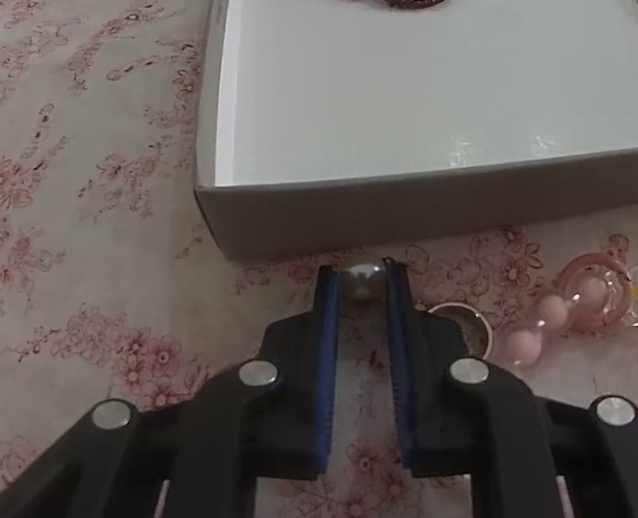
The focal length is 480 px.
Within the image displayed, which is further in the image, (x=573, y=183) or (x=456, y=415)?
(x=573, y=183)

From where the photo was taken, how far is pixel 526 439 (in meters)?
0.061

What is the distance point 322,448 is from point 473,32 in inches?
7.16

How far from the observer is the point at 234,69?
170 mm

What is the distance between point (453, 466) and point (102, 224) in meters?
0.130

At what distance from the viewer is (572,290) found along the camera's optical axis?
12.1cm

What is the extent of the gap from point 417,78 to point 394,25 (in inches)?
1.43

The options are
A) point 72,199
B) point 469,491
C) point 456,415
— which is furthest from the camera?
point 72,199

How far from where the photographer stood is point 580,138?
0.501ft

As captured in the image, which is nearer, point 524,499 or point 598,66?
point 524,499

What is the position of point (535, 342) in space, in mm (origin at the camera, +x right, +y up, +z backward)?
(55, -23, -113)

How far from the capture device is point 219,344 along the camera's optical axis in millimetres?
129

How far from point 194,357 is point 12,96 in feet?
0.528

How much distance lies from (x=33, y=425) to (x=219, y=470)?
94 mm

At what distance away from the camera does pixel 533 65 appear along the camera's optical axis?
17.1 centimetres

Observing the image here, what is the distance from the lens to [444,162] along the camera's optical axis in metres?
0.152

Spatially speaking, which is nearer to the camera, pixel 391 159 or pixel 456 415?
pixel 456 415

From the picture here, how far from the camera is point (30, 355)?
12.8 centimetres

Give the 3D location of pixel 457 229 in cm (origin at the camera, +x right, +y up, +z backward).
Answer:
(4.0, 0.8, -13.4)

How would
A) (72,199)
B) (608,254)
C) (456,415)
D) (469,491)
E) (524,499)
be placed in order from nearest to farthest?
(524,499) → (456,415) → (469,491) → (608,254) → (72,199)

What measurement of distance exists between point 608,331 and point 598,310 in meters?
0.010

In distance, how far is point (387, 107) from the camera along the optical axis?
0.164 metres

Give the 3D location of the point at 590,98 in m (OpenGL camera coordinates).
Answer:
(0.109, 0.061, -0.162)
